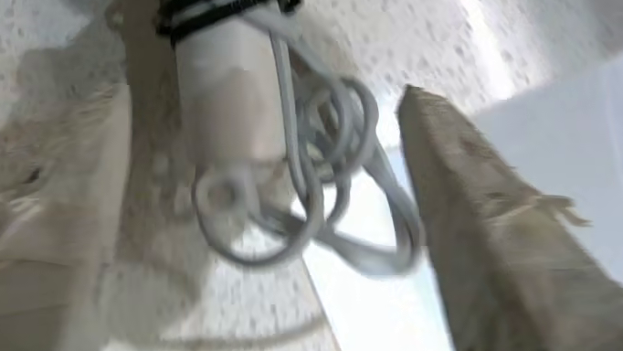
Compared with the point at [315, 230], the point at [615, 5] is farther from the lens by 70 mm.
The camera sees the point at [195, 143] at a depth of 186 mm.
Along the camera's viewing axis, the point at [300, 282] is 254 mm out.
